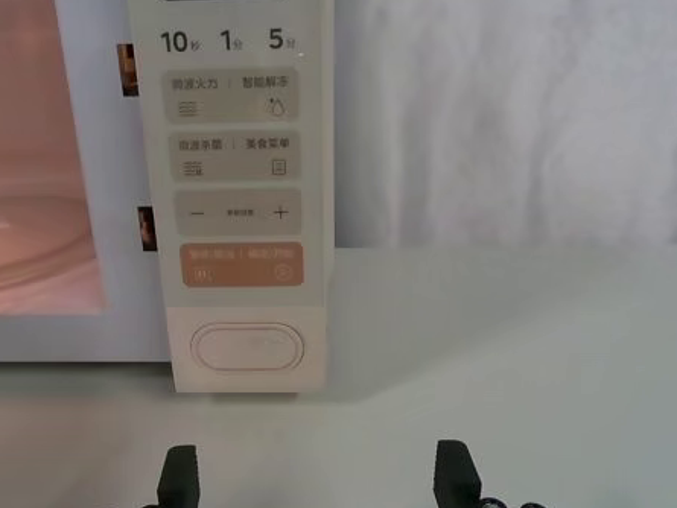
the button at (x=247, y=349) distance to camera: 30.2 cm
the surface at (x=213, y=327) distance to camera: 29.6 cm
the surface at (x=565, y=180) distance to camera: 61.1 cm
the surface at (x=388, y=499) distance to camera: 26.8 cm
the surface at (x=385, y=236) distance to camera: 63.3 cm
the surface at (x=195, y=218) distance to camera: 27.3 cm
